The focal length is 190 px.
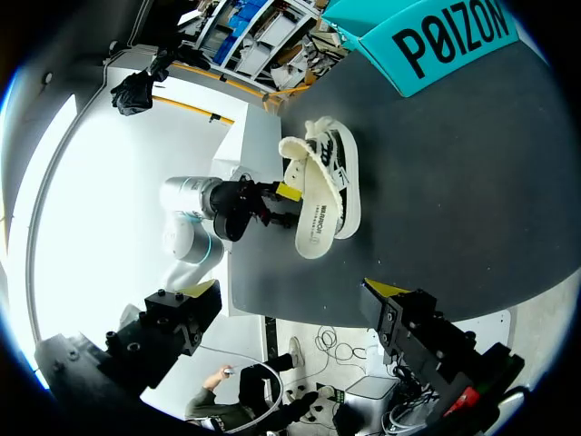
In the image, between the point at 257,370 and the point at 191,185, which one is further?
the point at 257,370

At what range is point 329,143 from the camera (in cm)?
32.3

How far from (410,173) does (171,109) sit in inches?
84.67

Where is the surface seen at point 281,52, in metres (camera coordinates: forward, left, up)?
(1.766, 0.133, 2.076)

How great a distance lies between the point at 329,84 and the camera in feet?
1.502

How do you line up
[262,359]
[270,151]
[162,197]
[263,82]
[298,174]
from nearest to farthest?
[298,174] → [162,197] → [270,151] → [262,359] → [263,82]

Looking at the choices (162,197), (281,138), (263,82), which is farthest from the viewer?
(263,82)

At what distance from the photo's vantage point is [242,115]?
58.2 centimetres

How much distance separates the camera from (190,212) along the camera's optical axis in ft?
1.275

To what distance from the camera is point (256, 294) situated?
55.9 cm

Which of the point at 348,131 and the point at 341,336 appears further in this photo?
the point at 341,336

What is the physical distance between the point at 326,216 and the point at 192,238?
0.968ft

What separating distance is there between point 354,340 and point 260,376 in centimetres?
71.1

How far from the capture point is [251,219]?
0.665 m

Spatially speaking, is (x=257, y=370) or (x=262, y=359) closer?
(x=257, y=370)

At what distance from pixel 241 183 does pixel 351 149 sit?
22.0 centimetres

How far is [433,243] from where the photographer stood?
210mm

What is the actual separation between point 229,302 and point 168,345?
3.928 ft

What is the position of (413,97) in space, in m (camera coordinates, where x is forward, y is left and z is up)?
(0.251, -0.225, 0.220)

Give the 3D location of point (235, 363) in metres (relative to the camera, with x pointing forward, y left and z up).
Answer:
(1.341, 0.532, -1.386)

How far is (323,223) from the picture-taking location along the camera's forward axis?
307 mm

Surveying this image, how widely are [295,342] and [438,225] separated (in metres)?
1.594

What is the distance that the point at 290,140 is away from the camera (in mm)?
290
